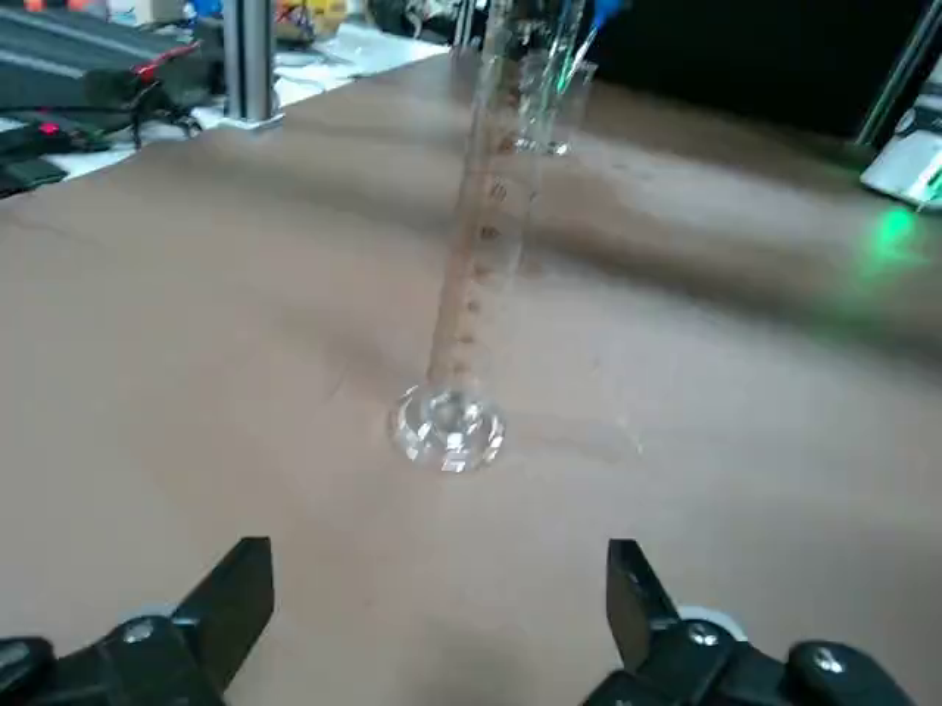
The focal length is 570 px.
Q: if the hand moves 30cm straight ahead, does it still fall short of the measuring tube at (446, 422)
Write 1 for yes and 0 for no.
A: 0
